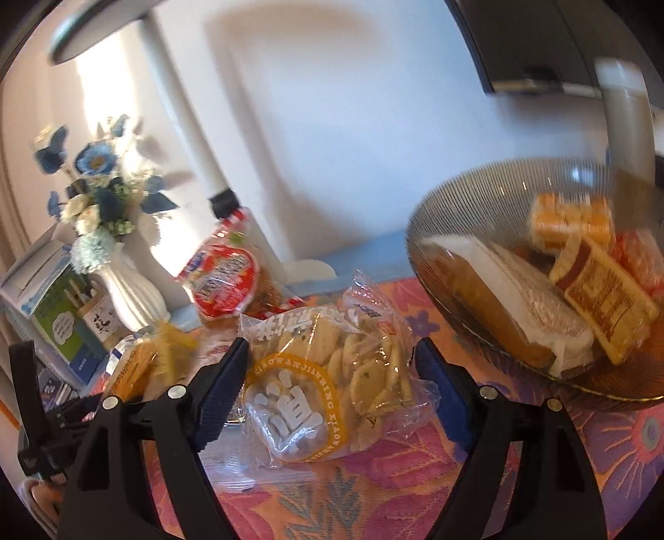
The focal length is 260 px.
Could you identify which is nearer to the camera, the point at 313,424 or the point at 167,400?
the point at 167,400

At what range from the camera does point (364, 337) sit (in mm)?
103

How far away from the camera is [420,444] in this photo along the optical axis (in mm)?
115

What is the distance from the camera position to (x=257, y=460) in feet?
0.387

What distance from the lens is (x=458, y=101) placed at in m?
0.251

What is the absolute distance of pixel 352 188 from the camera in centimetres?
32.5

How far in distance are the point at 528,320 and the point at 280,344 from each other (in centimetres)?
11.2

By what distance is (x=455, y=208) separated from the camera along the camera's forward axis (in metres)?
0.201

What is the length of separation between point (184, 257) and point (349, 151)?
31.0 centimetres

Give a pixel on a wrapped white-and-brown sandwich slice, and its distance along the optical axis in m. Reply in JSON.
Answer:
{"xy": [498, 291], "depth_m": 0.108}

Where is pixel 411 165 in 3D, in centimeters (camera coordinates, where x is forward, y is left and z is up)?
(30.5, -10.4, 14.3)

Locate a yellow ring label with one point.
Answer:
(330, 396)

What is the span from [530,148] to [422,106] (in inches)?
7.58

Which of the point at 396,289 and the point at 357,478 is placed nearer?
the point at 357,478

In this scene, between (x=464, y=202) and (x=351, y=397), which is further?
(x=464, y=202)

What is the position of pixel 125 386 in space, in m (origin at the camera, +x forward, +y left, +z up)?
(0.167, 0.199, -0.109)

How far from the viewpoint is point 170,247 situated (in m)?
0.368

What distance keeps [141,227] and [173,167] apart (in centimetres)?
13.3

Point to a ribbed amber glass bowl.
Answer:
(419,233)

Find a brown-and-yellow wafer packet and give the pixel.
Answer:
(602, 308)

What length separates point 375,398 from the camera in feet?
0.287
